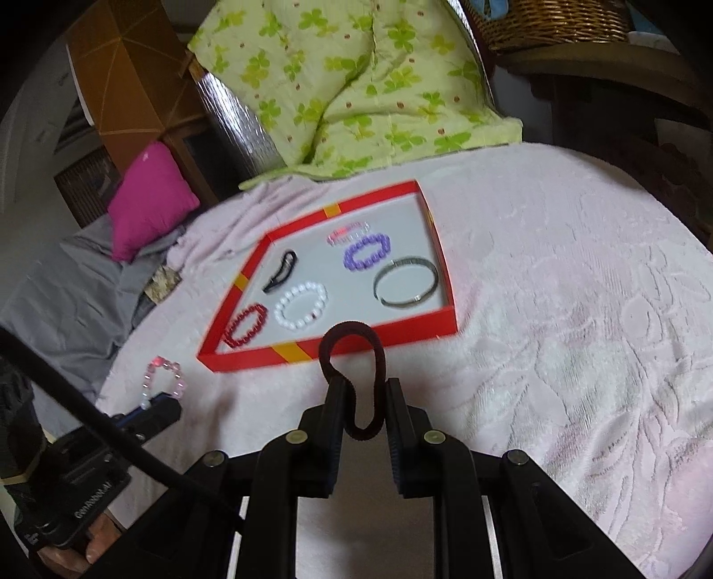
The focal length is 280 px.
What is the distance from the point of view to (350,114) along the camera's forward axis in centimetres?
67.1

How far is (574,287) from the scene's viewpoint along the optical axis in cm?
18.9

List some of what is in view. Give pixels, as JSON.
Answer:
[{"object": "dark maroon hair tie", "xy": [352, 339]}]

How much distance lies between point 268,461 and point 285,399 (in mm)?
162

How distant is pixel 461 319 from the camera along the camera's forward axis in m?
0.211

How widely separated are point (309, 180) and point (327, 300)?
49.2cm

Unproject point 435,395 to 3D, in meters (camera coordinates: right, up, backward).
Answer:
(0.050, -0.056, -0.176)

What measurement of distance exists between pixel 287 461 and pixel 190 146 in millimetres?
1132

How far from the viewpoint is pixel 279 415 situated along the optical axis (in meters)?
0.210

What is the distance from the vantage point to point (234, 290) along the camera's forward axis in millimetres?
349

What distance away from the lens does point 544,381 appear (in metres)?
0.151

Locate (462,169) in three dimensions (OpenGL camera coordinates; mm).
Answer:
(188, 266, -433)

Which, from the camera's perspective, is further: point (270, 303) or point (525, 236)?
point (270, 303)

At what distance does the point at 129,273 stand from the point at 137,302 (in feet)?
0.342

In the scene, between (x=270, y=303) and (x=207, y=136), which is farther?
(x=207, y=136)

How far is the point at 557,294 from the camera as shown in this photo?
0.629 ft

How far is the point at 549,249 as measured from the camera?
228 mm

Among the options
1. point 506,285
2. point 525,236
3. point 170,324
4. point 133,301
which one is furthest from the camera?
point 133,301
